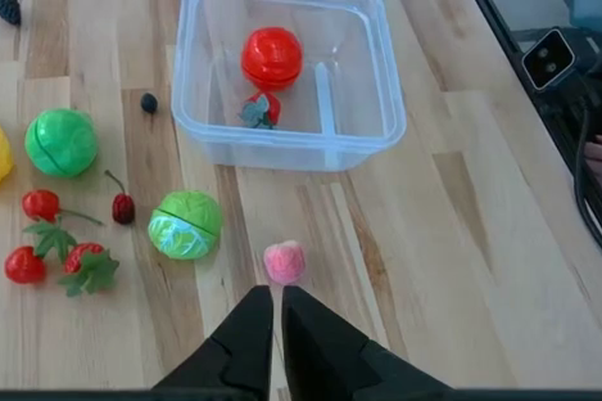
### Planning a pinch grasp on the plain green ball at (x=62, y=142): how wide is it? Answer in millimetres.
50

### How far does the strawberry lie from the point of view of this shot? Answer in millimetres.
353

